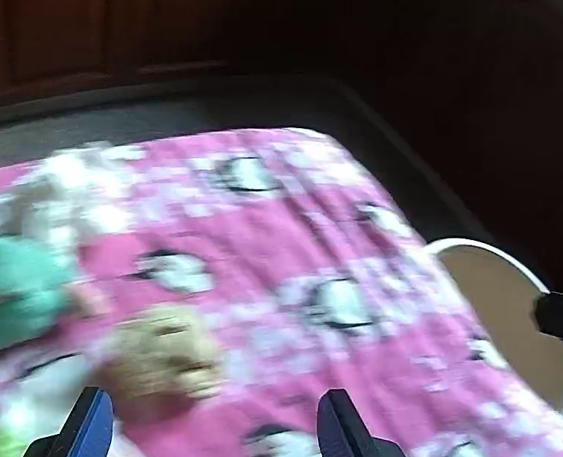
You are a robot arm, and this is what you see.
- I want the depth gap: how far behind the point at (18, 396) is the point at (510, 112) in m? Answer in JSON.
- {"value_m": 0.93}
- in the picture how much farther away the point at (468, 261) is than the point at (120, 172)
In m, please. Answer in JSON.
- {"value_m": 0.20}
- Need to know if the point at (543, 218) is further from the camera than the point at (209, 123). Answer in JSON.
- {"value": false}
